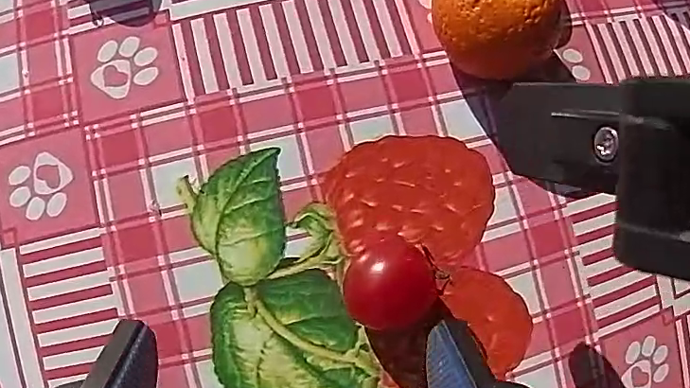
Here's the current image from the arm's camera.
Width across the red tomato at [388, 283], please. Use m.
0.022 metres
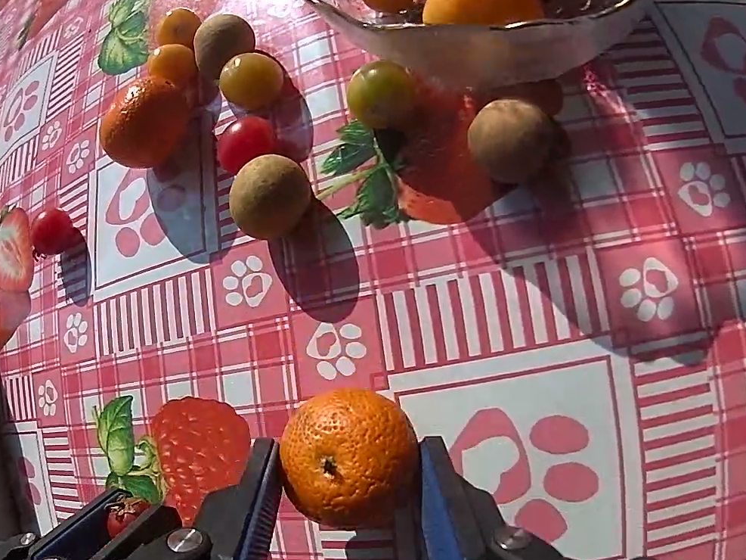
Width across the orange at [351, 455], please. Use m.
0.034 metres
